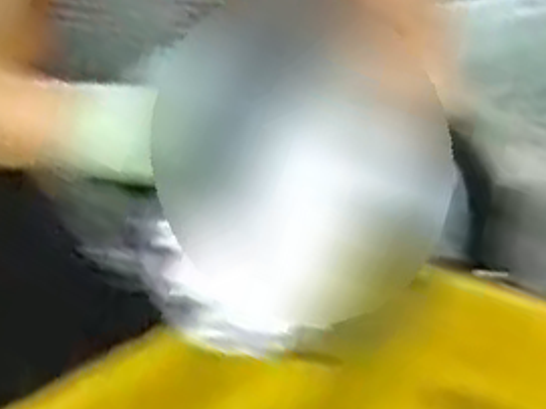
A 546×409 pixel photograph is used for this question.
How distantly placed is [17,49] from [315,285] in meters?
0.39

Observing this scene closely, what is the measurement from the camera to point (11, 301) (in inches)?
43.49

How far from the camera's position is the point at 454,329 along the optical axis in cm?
97.0

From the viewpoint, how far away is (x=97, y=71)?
1080 mm

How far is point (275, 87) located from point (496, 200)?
1.884ft

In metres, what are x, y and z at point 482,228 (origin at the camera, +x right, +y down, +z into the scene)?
(0.204, 0.023, 1.358)

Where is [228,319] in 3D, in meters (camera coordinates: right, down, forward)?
(-0.027, 0.069, 0.833)

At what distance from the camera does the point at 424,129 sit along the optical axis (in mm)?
790

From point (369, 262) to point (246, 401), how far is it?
0.15 meters

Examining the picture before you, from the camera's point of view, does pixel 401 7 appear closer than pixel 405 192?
No

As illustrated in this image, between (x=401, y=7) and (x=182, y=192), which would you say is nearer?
(x=182, y=192)

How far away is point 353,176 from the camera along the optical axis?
0.80 m

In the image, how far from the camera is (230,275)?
0.83m

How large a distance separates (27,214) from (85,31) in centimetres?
15.3

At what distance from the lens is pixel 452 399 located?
97.6 centimetres

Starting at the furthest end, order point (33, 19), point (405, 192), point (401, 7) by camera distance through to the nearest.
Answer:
1. point (401, 7)
2. point (33, 19)
3. point (405, 192)

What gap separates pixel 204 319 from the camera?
849 mm

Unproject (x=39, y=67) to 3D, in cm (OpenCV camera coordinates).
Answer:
(-18.2, -10.7, 106.3)

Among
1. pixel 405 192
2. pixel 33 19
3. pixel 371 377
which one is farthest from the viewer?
pixel 33 19

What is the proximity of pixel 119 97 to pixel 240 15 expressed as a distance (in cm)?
18.9

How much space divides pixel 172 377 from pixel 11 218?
30.0cm

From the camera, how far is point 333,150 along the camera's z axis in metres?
0.80

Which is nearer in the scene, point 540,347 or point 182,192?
point 182,192
